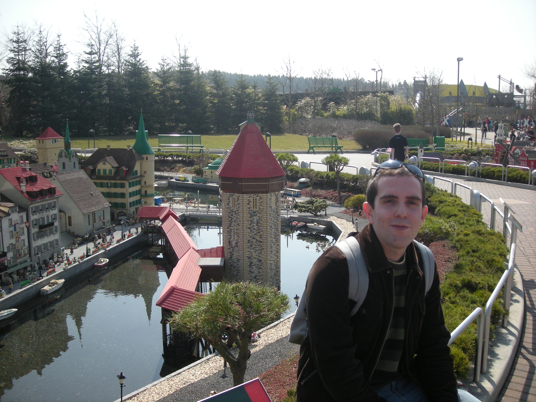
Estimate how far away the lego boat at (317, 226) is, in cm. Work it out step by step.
Endpoints: (306, 225), (326, 228)
True size ≈ 33.9 cm
Apparent size = √((326 - 306)² + (228 - 225)²) = 20 px
Focal length ≈ 540 px
Depth = focal length × true size / apparent size = 540 × 33.9 / 20 = 915.3 cm
